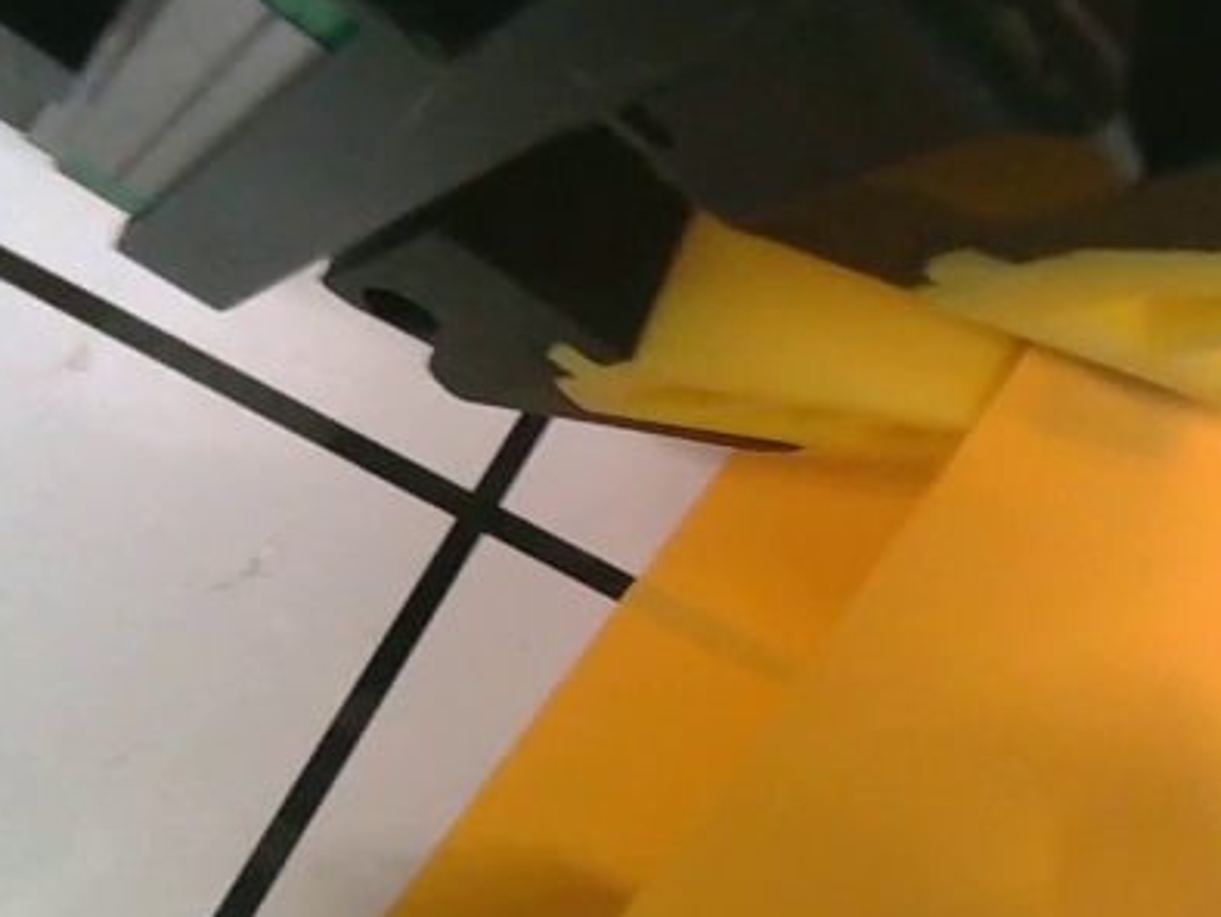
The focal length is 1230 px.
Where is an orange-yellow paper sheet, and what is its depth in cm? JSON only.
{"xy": [624, 760], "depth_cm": 14.6}
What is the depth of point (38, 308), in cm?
15.2
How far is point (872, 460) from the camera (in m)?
0.162
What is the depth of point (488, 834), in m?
0.141
